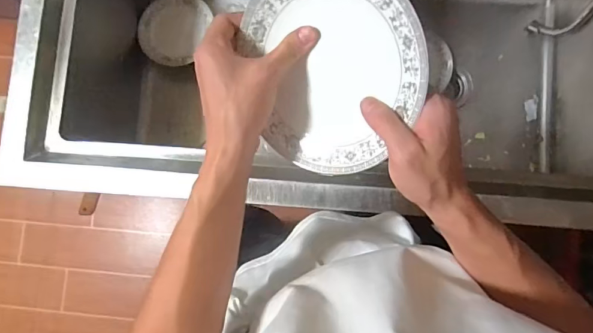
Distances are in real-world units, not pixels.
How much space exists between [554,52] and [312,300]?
83.0 centimetres

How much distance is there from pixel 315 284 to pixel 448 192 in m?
0.15

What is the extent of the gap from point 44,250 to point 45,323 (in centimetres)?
25.4

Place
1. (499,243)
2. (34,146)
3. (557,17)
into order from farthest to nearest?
1. (557,17)
2. (34,146)
3. (499,243)

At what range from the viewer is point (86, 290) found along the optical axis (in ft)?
4.83

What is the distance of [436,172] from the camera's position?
1.049 ft

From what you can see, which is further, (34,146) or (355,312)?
(34,146)

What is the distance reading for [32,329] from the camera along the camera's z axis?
1.46 metres

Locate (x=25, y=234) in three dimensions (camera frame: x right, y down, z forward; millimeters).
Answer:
(-921, 233, 1454)

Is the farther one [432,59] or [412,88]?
[432,59]

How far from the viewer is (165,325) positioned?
361 mm

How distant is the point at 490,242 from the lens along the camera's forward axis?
346mm

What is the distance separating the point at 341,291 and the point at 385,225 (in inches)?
7.46

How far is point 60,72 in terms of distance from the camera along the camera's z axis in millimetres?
727

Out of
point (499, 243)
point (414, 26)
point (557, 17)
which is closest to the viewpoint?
point (414, 26)

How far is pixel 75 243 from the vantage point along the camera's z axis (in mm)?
1434

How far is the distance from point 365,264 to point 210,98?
0.657 feet

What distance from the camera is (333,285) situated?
15.09 inches

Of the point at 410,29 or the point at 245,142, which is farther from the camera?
the point at 245,142

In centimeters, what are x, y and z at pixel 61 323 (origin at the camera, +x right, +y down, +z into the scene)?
(-80.7, 54.2, 146.0)

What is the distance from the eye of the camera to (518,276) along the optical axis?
352 millimetres

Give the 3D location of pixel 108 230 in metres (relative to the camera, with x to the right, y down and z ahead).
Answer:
(-0.645, 0.220, 1.460)

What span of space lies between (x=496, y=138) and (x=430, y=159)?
700 mm
